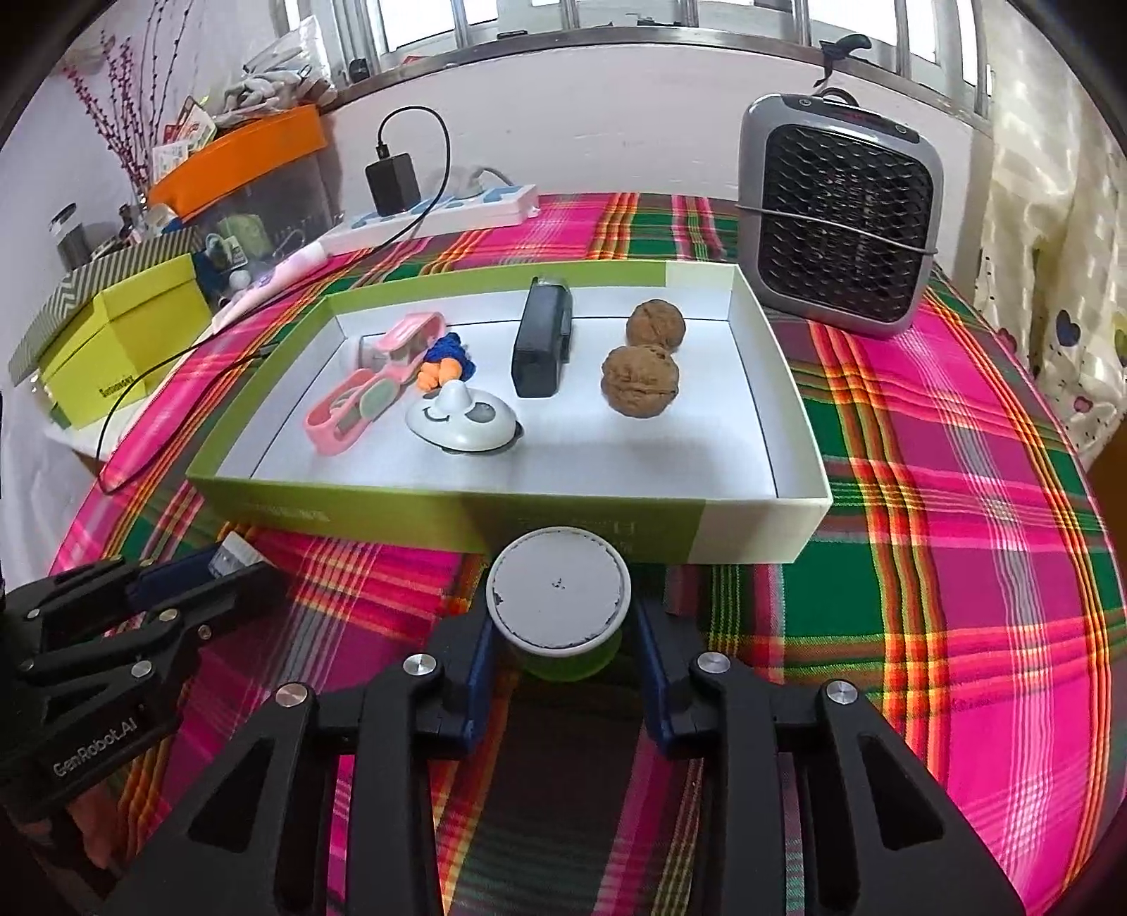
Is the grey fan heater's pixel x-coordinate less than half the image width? No.
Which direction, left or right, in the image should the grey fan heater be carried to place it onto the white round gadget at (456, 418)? Left.
